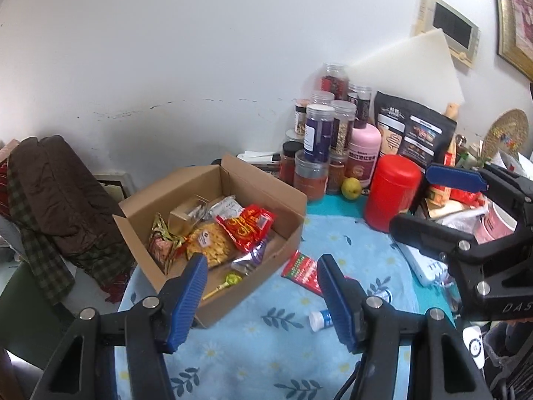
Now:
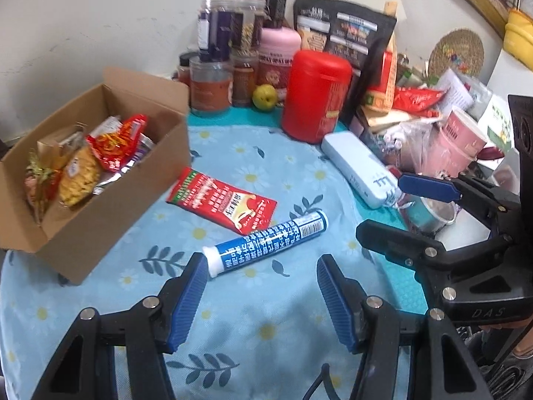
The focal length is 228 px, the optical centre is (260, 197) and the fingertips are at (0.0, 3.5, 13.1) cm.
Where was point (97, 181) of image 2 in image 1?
[227, 255]
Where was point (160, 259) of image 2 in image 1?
[277, 317]
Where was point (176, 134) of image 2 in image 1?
[297, 232]
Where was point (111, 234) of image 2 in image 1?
[242, 297]
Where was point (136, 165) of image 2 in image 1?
[272, 255]
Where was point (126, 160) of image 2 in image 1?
[255, 244]
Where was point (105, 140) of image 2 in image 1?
[237, 225]
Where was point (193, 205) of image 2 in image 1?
[302, 281]
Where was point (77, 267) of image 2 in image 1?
[210, 317]
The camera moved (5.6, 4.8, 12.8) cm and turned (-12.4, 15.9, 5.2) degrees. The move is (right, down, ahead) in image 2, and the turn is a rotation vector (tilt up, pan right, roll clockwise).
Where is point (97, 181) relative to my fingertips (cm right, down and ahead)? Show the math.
Match in image 1: (227, 255)
Lens distortion: too large to triangulate
Depth by eye ≈ 24.7 cm
Right of the camera ≈ -21.7 cm
Down from the camera ≈ -2.1 cm
Offset = (right, down, depth) - fingertips = (-21.7, -2.1, 24.7) - (0.0, 3.5, 13.1) = (-21.7, -5.6, 11.6) cm
Between the fingers? no
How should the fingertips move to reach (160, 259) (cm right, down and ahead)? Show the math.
Match in image 1: (277, 317)
Lens distortion: too large to triangulate
Depth by eye ≈ 23.0 cm
Right of the camera ≈ -11.1 cm
Down from the camera ≈ 6.9 cm
Offset = (right, down, depth) - fingertips = (-11.1, 6.9, 23.0) - (0.0, 3.5, 13.1) = (-11.1, 3.4, 9.9) cm
Between the fingers? no
